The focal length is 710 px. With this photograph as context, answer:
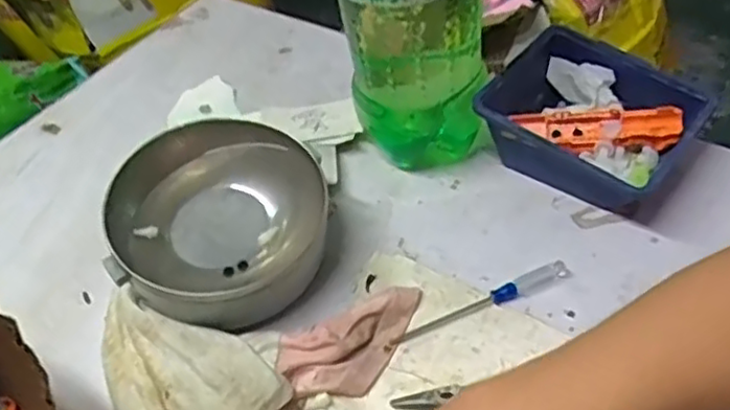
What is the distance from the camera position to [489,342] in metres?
0.447

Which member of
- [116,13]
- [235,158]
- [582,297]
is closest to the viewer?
[582,297]

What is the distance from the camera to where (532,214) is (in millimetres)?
518

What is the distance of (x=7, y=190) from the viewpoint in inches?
23.27

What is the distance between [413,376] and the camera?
435mm

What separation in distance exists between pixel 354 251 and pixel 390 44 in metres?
0.148

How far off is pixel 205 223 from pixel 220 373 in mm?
116

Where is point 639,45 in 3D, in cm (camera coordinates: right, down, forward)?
(26.1, -15.2, 67.4)

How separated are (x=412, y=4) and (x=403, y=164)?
0.495 feet

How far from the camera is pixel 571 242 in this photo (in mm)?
491

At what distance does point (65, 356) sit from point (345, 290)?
0.636ft

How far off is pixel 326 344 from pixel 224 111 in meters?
0.282

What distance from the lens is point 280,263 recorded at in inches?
18.36

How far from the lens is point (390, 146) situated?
0.557 metres

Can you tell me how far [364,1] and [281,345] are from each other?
22.3 centimetres

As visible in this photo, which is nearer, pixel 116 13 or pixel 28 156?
pixel 28 156

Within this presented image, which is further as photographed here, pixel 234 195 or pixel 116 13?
pixel 116 13

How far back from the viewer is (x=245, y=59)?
685 millimetres

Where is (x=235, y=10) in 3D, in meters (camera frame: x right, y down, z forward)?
(-0.136, -0.204, 0.747)

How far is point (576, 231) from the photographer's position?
49.8cm

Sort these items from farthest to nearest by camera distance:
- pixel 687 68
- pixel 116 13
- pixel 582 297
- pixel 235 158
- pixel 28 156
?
pixel 687 68 → pixel 116 13 → pixel 28 156 → pixel 235 158 → pixel 582 297

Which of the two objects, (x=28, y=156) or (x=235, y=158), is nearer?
(x=235, y=158)

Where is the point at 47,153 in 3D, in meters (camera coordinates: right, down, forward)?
(-0.275, -0.045, 0.614)
